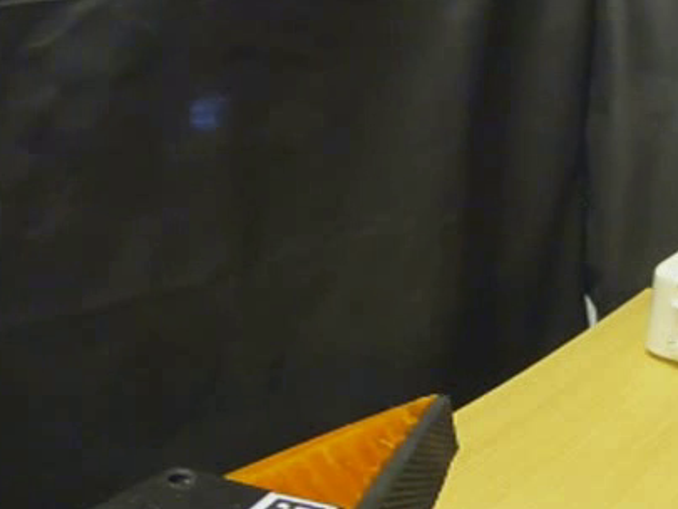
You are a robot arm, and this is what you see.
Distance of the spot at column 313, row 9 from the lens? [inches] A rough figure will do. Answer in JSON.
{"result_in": 23}
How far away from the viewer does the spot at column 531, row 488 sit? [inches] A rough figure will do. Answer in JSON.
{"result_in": 17}
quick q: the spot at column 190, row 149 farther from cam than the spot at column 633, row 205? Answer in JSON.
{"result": false}
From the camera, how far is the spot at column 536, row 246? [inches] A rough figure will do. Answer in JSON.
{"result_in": 31}
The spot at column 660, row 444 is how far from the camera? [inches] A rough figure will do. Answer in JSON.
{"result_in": 17}
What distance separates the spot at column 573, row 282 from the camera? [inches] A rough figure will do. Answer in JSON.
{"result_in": 34}
